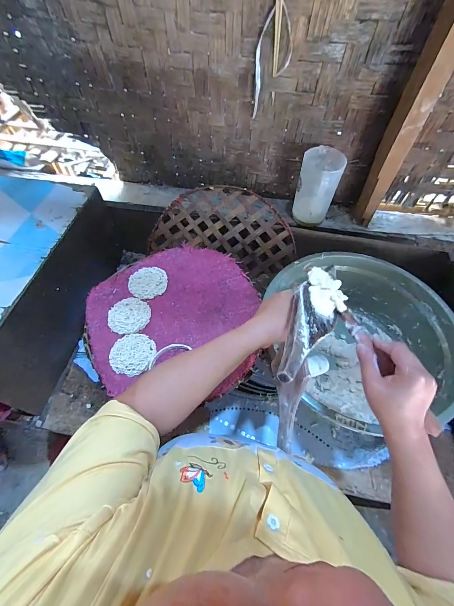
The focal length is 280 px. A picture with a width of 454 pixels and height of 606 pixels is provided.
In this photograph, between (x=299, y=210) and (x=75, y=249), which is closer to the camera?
(x=75, y=249)

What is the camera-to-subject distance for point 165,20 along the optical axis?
57.3cm

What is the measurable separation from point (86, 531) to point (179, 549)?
6.7 cm

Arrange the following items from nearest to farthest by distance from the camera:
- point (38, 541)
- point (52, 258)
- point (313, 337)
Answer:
point (38, 541) < point (313, 337) < point (52, 258)

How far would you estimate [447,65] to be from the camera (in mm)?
495

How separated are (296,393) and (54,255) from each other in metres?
0.579

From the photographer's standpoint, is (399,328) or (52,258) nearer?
(52,258)

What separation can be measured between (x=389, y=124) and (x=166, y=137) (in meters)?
0.582

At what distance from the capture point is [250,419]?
64.2 cm

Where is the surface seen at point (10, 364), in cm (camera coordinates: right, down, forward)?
(-43.0, 12.2, 55.3)

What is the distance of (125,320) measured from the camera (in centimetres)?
53.3

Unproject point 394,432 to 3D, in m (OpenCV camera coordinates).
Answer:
(0.198, 0.153, 0.328)

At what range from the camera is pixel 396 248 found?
0.750 m

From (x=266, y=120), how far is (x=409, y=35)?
31.1 centimetres

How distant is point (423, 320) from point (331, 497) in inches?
20.57

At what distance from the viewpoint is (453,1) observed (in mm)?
458

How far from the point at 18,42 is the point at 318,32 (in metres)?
0.710

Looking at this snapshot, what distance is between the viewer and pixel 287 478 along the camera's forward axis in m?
0.318

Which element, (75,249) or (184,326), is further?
(75,249)

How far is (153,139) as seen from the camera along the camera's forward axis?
0.824 m

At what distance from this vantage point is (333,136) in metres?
0.720

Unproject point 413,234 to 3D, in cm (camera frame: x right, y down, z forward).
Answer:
(55.1, -20.3, 82.1)

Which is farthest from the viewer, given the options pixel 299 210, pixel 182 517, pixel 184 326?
pixel 299 210
